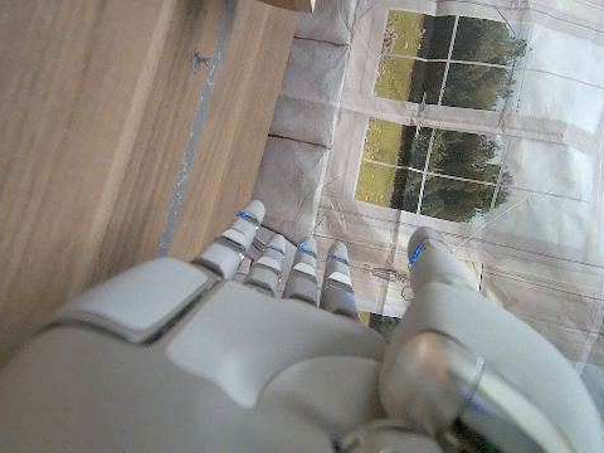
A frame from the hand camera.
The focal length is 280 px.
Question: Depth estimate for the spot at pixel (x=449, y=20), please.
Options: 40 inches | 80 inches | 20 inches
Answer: 20 inches

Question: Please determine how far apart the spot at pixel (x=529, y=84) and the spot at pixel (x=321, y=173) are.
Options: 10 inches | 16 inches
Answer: 16 inches

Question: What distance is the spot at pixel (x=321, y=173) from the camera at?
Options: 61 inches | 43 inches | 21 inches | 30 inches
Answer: 21 inches

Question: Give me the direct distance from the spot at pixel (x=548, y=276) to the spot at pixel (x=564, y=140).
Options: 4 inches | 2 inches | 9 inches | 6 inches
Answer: 9 inches

